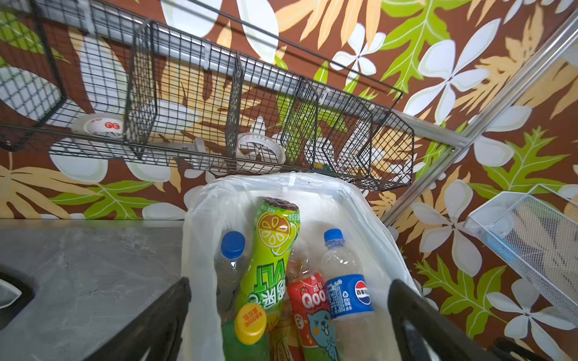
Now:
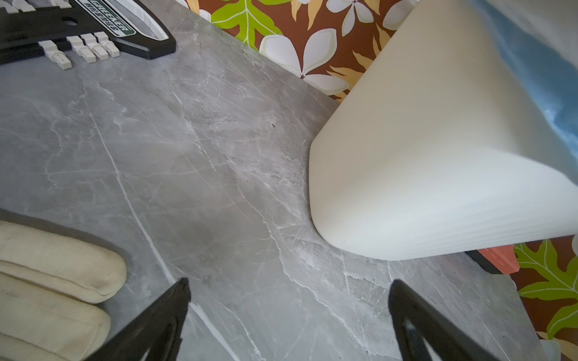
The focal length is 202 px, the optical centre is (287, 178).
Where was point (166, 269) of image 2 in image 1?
out of view
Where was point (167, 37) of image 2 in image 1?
[21, 293]
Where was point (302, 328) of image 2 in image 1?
out of view
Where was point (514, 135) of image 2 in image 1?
out of view
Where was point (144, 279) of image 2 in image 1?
out of view
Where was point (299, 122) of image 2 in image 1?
hidden
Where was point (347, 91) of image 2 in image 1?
hidden
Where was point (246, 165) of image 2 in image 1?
out of view
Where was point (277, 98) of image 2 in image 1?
[163, 270]
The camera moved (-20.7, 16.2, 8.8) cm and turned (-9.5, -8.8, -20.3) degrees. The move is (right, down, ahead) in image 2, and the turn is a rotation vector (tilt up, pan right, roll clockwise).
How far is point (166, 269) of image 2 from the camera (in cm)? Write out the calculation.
In image 1: out of view, so can't triangulate
Depth by eye ≈ 19.1 cm
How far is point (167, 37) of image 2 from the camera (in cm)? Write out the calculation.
In image 1: (21, 293)
Lens distortion: small, but non-square pixels can throw off triangulation
Depth by eye ≈ 30.3 cm
